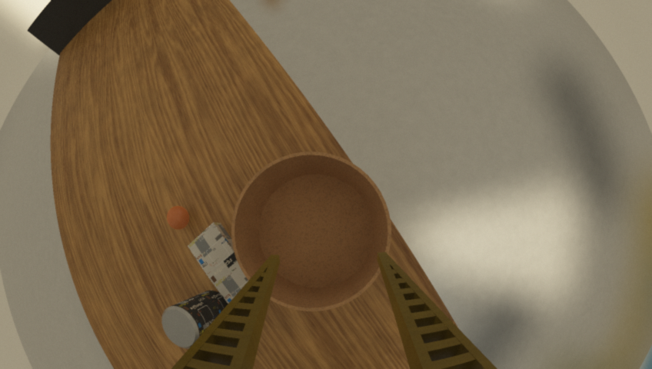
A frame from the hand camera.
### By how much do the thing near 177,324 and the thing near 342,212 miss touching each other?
About 0.10 m.

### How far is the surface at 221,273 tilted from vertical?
About 90°.

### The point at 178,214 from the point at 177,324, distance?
About 0.19 m.

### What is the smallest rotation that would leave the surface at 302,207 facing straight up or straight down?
About 0°.

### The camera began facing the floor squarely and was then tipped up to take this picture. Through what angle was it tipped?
About 10°.

